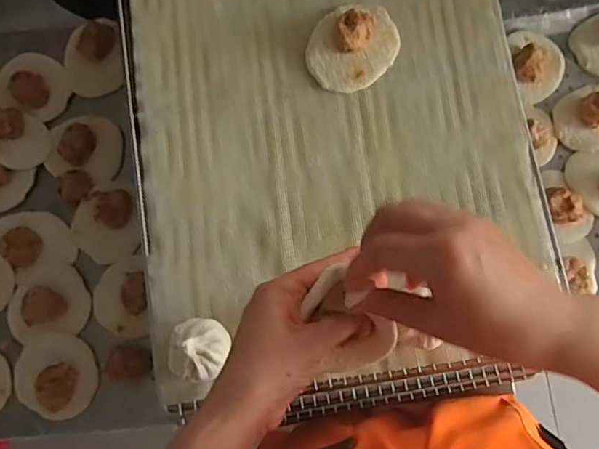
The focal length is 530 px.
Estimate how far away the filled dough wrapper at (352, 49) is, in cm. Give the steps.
Opposite edges: (305, 49), (400, 49)
True size ≈ 9.6 cm
Size in pixels = 400 − 305 = 95 px
Depth = focal length × true size ÷ size in pixels = 530 × 9.6 ÷ 95 = 53.6 cm
